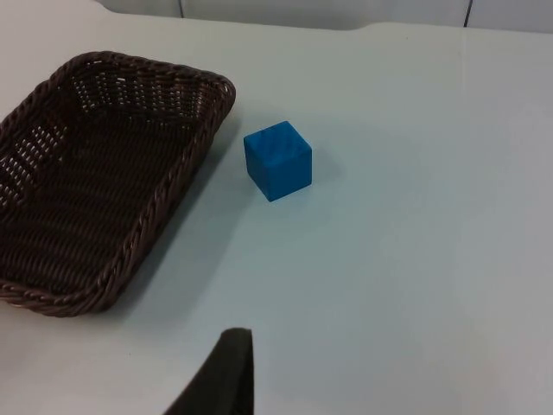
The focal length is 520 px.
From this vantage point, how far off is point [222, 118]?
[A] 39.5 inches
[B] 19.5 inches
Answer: B
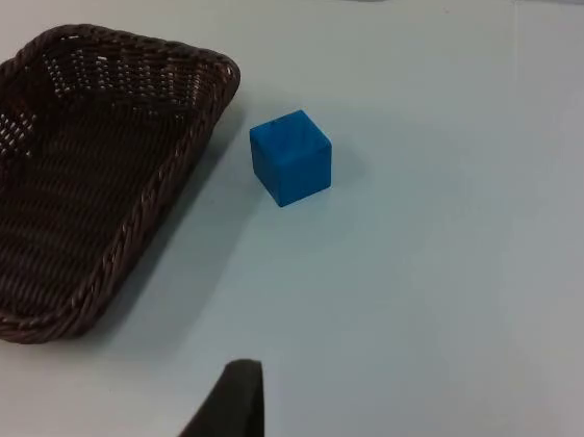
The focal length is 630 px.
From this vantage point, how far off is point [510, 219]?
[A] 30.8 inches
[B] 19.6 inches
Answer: B
